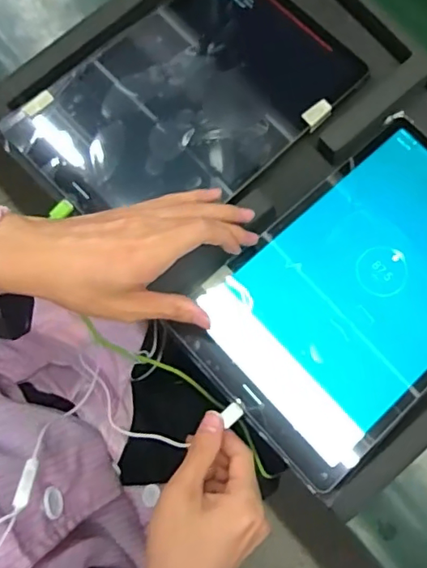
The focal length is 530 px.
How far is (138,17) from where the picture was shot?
17.79 inches

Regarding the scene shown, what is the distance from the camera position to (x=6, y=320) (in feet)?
1.294

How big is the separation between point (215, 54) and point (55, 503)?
1.176ft

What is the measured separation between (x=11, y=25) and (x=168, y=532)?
458 millimetres

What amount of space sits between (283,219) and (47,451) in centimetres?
22.8

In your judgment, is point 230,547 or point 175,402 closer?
point 230,547

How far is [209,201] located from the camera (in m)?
0.384

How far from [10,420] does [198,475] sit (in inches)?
4.90

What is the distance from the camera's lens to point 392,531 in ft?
1.249

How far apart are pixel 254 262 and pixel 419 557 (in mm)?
251

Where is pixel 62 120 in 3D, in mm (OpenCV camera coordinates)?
(-114, -127, 433)

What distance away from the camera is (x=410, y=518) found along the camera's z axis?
381 mm

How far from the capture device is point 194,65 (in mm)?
447

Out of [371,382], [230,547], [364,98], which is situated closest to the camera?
[230,547]

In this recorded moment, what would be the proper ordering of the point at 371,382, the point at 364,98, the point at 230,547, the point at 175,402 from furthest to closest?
the point at 175,402 → the point at 364,98 → the point at 371,382 → the point at 230,547

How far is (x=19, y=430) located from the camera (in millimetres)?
357

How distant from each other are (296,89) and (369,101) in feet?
0.197

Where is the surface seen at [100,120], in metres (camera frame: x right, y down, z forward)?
(-0.086, -0.129, 0.433)

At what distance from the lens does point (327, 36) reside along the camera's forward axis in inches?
17.47

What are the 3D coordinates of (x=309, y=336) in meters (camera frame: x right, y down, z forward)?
(0.072, 0.039, 0.391)

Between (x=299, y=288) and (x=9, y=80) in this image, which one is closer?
(x=299, y=288)

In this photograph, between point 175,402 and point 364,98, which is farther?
point 175,402

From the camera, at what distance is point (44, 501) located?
13.44 inches
